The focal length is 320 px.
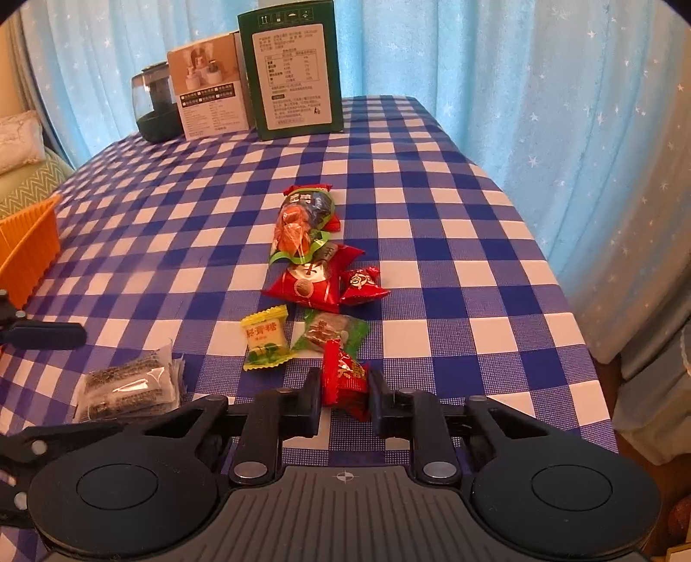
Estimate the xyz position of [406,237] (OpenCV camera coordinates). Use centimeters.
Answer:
(5.1, -5.2, 26.2)

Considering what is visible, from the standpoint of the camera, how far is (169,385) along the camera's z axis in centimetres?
16.4

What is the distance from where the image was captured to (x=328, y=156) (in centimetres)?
36.7

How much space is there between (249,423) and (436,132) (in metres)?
0.464

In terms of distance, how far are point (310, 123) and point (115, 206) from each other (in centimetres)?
30.7

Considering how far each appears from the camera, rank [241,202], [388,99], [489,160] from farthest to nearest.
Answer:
[489,160] > [388,99] > [241,202]

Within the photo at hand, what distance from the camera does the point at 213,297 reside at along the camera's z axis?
0.231m

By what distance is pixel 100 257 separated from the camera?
0.283 metres

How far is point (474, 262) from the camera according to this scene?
0.775 feet

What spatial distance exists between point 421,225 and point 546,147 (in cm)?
59.2

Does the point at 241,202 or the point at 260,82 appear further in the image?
the point at 260,82

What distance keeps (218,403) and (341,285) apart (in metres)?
0.130

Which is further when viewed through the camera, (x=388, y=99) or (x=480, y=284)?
(x=388, y=99)

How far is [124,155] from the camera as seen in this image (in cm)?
52.4

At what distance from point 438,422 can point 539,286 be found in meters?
0.189

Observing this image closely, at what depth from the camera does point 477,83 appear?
0.565 meters

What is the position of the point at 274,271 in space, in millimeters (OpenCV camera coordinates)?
(-53, -21, 244)

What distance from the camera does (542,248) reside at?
2.551ft

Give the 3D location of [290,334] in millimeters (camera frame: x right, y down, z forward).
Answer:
(-35, 22, 205)

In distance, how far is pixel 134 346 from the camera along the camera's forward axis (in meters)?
0.204

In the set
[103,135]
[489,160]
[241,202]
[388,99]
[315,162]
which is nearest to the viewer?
[241,202]

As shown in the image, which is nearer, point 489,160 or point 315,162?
point 315,162

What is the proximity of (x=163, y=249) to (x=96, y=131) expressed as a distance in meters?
1.259
